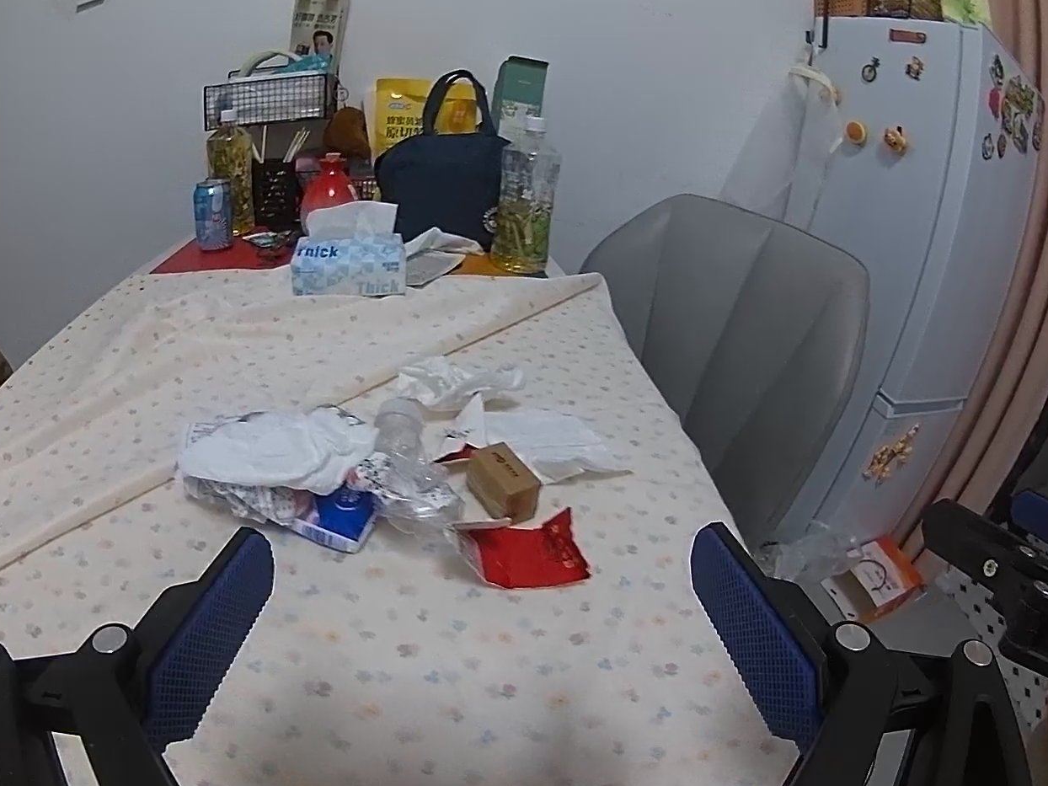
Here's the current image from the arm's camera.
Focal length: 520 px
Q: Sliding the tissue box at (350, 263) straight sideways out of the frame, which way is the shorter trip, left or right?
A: left
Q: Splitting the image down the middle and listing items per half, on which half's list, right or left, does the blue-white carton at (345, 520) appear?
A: left
